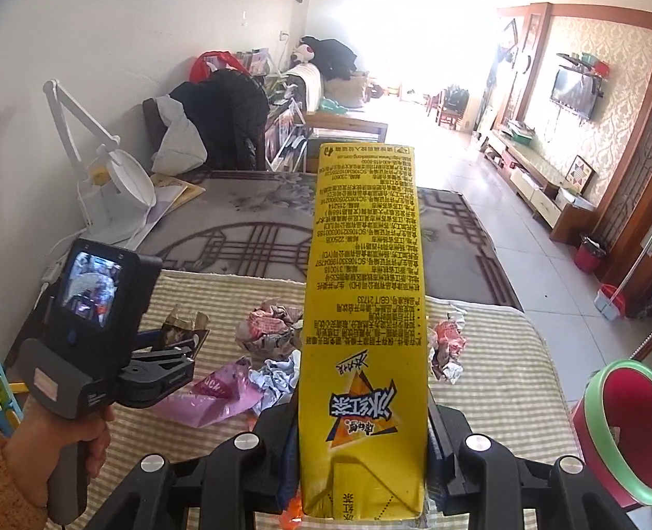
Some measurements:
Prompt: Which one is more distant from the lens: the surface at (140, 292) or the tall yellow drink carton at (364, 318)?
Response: The surface at (140, 292).

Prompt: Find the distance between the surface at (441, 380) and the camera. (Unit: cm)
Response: The camera is 35.7 cm from the surface at (441, 380).

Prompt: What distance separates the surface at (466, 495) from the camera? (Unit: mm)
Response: Looks like 54 mm.

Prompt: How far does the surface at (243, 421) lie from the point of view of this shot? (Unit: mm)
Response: Roughly 306 mm.

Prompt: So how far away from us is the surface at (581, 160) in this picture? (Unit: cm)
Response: 214.1 cm.

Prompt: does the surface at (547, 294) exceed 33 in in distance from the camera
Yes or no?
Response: Yes.

